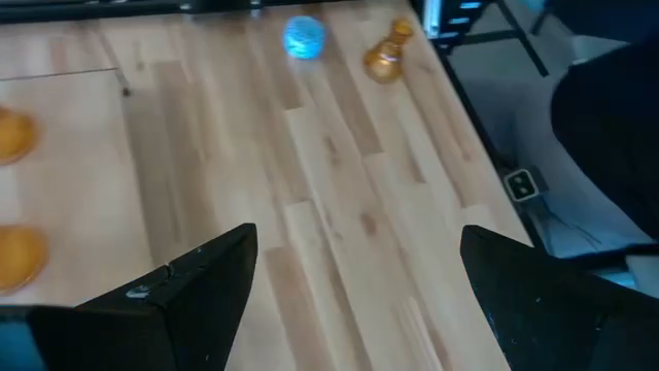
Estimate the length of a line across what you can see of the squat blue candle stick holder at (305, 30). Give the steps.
Real span: about 6.2 cm
Edge pixels: (283, 37), (323, 37)
Span in the image = 323 - 283 = 40 px
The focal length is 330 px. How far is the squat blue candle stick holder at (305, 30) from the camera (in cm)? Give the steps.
Distance = focal length * real span / span in the image = 330 * 6.2 / 40 = 51.1 cm
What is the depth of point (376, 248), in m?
0.466
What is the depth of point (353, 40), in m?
0.589
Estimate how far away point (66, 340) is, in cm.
3.9
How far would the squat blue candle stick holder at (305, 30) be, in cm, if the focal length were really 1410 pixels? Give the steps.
Distance = focal length * real span / span in the image = 1410 * 6.2 / 40 = 218.6 cm
